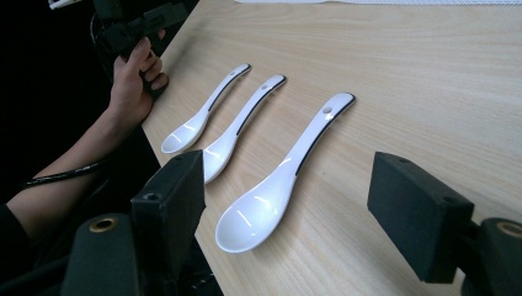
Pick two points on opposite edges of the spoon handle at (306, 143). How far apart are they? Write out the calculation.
True span ≈ 6.8 cm
Opposite edges: (285, 171), (346, 93)
Span in the image = √((346 − 285)² + (171 − 93)²) = 99 px
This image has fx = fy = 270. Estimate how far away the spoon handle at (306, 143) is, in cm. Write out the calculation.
Distance = focal length × true span / span in the image = 270 × 6.8 / 99 = 18.5 cm
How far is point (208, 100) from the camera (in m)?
0.303
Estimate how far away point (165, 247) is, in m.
0.068
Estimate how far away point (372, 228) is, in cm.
14.1
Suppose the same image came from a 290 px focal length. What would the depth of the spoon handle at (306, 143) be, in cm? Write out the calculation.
Distance = focal length × true span / span in the image = 290 × 6.8 / 99 = 19.9 cm
